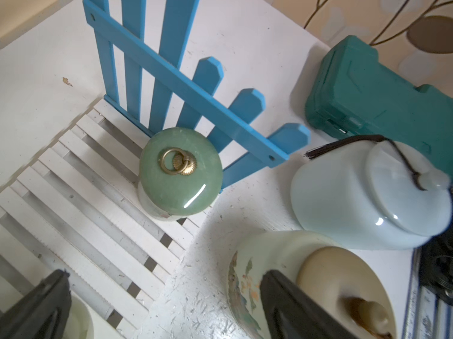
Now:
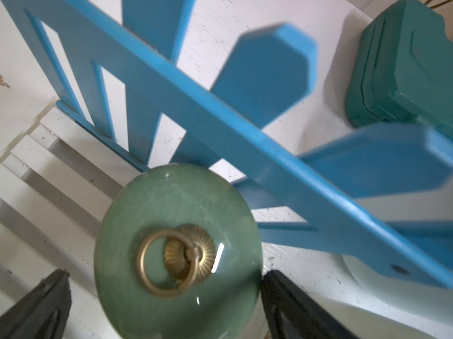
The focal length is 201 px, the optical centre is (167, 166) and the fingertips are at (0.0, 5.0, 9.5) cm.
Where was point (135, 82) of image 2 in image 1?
[160, 77]
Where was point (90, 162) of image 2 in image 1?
[124, 134]
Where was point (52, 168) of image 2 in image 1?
[101, 135]
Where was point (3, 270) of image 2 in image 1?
[73, 192]
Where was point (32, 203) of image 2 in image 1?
[89, 154]
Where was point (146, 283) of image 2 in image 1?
[163, 169]
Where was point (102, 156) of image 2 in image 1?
[131, 130]
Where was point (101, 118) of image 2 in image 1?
[133, 106]
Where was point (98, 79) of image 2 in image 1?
[139, 76]
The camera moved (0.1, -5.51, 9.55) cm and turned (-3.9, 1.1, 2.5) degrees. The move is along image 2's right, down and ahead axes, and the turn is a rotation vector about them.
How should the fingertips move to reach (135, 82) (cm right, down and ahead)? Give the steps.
Same point in image 1: (160, 77)
Lens distortion: small, but non-square pixels can throw off triangulation
Estimated depth: about 7.5 cm
Right of the camera = (x - centre x) * depth / focal length = (135 - 167) * 7.5 / 201 = -1.2 cm
Down from the camera = (y - centre y) * depth / focal length = (82 - 166) * 7.5 / 201 = -3.1 cm
From the fingertips = (right, down, depth) - fingertips = (-1.2, -3.1, 7.5) - (0.0, 5.0, 9.5) = (-1.2, -8.1, -2.0) cm
Would the fingertips close on that exact spot? no
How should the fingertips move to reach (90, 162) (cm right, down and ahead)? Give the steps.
Same point in image 1: (124, 134)
Lens distortion: small
Corrected for the turn = (124, 134) rotated by (3.9, -1.1, -2.5) degrees = (118, 122)
Disparity in y = 122 - 162 = -40 px
Pixels from centre = 122 - 166 = -44 px
Depth = (focal length * move down - pixels from centre * move ahead) / disparity = (201 * (-5.51) - (-44) * 9.55) / (-40) = (-1107.51 - (-420.2)) / (-40) = -687.31 / (-40) = 17.2 cm
Right of the camera = (x - centre x) * depth / focal length = (90 - 167) * 17.2 / 201 = -6.6 cm
Down from the camera = (y - centre y) * depth / focal length = (162 - 166) * 17.2 / 201 = -0.3 cm
From the fingertips = (right, down, depth) - fingertips = (-6.6, -0.3, 17.2) - (0.0, 5.0, 9.5) = (-6.6, -5.3, 7.7) cm
Would the fingertips close on that exact spot? no
